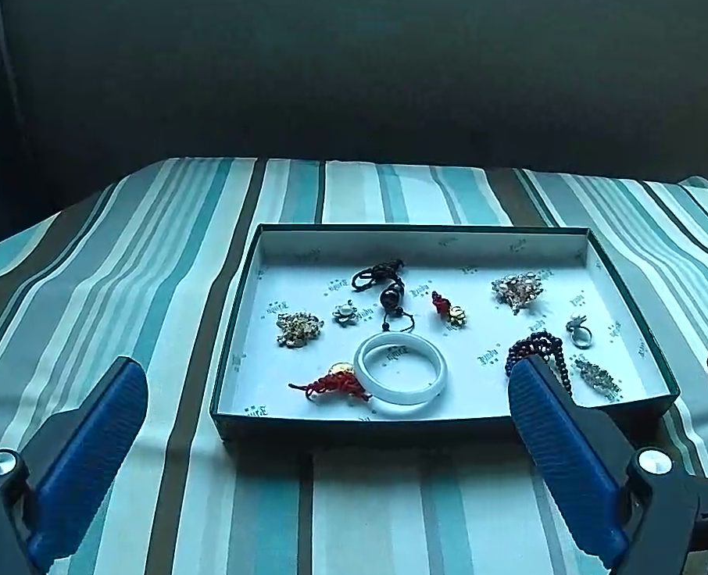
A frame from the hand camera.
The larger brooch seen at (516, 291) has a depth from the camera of 0.420 meters.
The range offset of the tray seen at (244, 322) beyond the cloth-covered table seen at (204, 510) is 0.110 meters.
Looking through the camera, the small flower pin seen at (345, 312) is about 0.397 meters away.
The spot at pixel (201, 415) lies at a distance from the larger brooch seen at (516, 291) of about 0.287 meters.
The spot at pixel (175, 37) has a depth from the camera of 0.709 meters.
